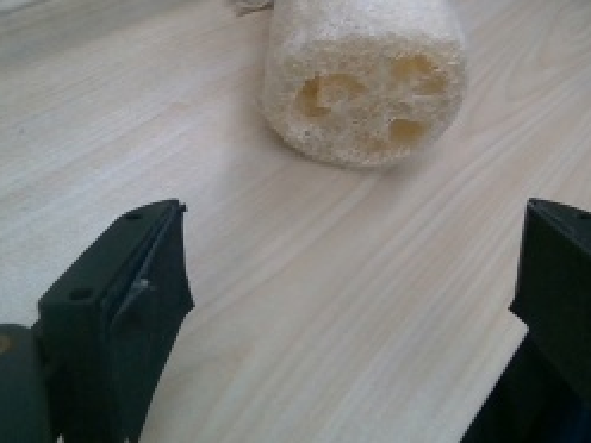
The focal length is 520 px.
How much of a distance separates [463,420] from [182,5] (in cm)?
17.7

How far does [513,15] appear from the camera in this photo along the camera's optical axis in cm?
28.6

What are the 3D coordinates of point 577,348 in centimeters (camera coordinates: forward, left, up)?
(8.2, -4.5, -2.0)

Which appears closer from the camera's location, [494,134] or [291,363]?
[291,363]

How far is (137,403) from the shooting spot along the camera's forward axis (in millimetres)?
75

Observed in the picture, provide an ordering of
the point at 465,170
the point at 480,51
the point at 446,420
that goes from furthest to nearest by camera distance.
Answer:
the point at 480,51, the point at 465,170, the point at 446,420

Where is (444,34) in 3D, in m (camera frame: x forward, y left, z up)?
(0.139, -0.041, 0.052)

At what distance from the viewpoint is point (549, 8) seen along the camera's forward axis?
0.31 meters

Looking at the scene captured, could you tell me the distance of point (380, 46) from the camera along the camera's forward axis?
136mm

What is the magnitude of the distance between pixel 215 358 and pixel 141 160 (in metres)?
0.06

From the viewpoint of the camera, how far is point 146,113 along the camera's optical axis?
0.544 feet

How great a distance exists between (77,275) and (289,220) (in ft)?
0.34

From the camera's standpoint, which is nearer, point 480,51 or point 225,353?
point 225,353

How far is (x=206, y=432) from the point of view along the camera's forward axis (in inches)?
5.45

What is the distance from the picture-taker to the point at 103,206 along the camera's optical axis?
149mm

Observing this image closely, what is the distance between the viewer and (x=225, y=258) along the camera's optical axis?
0.521 feet

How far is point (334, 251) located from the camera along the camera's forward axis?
0.578ft

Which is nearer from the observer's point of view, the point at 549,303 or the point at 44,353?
the point at 44,353

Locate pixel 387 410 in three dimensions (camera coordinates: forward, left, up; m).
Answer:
(0.163, -0.029, -0.059)

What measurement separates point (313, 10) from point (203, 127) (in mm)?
54

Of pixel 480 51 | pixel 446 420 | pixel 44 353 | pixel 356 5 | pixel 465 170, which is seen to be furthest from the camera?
pixel 480 51
